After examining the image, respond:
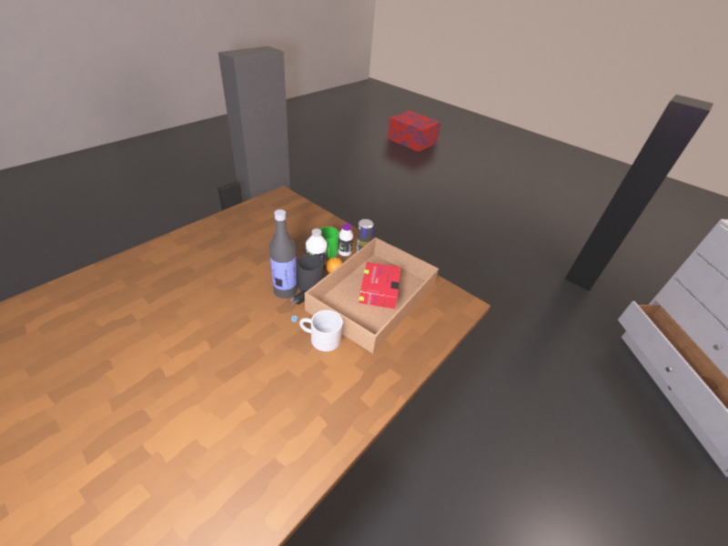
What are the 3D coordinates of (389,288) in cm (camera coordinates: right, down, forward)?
(8.0, 4.8, 122.0)

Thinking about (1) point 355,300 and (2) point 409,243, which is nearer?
(1) point 355,300

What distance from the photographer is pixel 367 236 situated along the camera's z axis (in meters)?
1.355

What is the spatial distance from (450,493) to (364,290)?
100.4 centimetres

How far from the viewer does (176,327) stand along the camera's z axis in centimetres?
110.0

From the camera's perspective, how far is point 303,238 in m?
1.466

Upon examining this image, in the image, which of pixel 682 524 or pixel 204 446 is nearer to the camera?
pixel 204 446

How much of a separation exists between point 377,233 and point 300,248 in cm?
154.9

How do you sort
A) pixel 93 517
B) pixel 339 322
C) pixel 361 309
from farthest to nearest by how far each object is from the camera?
1. pixel 361 309
2. pixel 339 322
3. pixel 93 517

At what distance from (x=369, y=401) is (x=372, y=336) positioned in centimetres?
17.2

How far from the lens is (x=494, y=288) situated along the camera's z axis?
100.87 inches

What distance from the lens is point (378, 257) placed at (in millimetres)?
1418

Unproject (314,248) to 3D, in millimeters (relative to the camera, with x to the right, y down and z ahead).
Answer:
(-163, -79, 1246)

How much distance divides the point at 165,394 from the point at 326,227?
736 mm

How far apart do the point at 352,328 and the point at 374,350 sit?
0.300 feet

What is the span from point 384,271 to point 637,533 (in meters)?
1.491

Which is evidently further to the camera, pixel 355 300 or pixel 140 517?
pixel 355 300

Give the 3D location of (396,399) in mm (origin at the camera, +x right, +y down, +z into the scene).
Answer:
(84, 328, 990)

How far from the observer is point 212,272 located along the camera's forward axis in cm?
128.3

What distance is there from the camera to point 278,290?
1203mm

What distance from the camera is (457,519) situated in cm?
150.7

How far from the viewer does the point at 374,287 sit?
121.7 centimetres

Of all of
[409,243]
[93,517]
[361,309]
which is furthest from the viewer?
[409,243]
